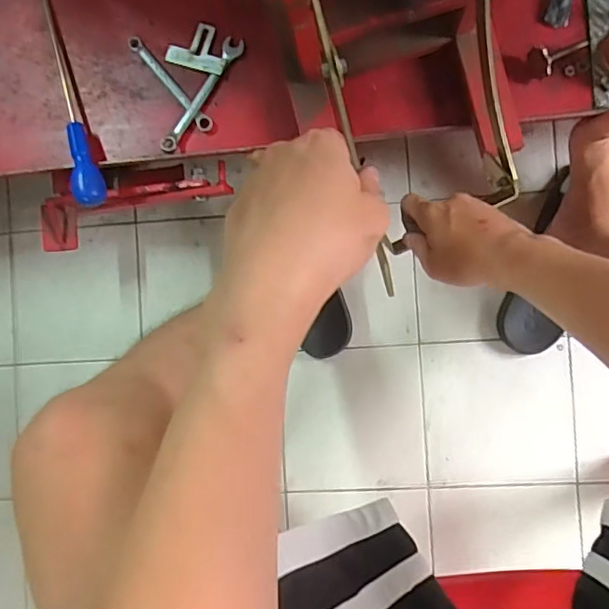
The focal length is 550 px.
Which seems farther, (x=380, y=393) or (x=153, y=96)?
(x=380, y=393)

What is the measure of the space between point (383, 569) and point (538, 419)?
0.468 metres

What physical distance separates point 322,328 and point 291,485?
233 millimetres

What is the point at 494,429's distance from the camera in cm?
76.2

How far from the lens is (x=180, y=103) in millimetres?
610

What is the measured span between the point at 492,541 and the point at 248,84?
0.666m

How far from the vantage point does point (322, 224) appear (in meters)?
0.241

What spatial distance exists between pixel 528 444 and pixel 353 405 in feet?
0.797

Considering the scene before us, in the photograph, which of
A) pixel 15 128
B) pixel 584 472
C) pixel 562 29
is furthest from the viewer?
pixel 584 472

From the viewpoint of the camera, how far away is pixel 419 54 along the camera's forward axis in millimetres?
566

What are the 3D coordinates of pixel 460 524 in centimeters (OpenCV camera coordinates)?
(21.5, 30.2, 76.0)

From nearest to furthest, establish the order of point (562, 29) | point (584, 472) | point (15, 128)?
1. point (562, 29)
2. point (15, 128)
3. point (584, 472)

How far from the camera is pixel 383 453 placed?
76.8 cm

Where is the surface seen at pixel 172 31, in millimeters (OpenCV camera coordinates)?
(-144, -299, 604)

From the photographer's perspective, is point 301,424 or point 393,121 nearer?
point 393,121

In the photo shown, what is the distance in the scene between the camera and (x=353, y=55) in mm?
571

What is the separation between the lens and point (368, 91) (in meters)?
0.588

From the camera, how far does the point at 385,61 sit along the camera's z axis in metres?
0.573

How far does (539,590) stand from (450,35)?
49.7 cm

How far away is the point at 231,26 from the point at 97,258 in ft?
1.246

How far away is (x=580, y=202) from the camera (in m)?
0.623

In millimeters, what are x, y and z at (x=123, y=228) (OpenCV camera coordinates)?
(-262, -110, 801)

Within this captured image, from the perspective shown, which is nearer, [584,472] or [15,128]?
[15,128]
